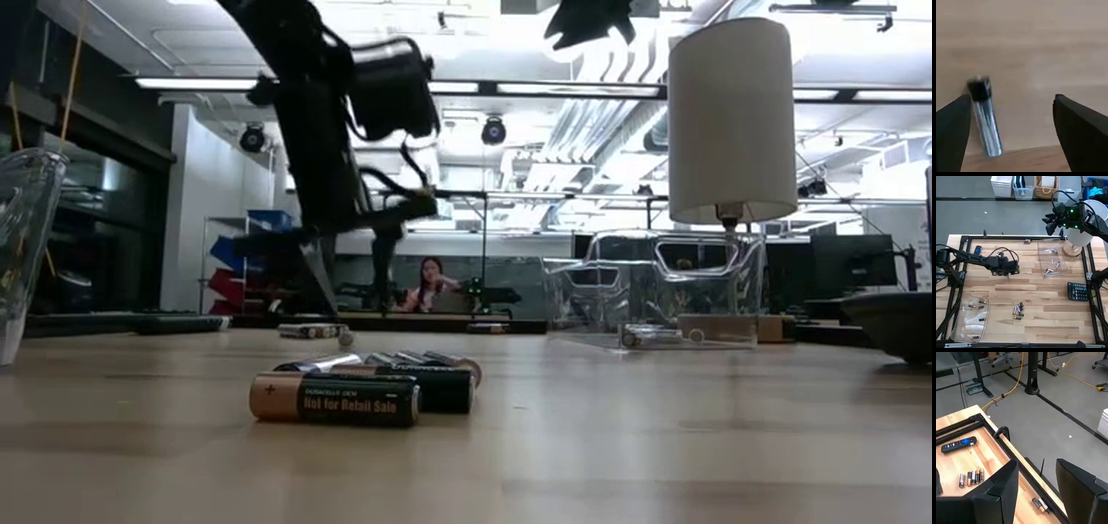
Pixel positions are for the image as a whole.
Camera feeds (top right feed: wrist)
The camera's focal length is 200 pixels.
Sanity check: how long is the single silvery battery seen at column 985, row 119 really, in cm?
Around 5.6 cm long.
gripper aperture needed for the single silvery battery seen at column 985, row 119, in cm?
My estimate is 1.2 cm.
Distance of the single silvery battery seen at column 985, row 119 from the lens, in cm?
13.5 cm.
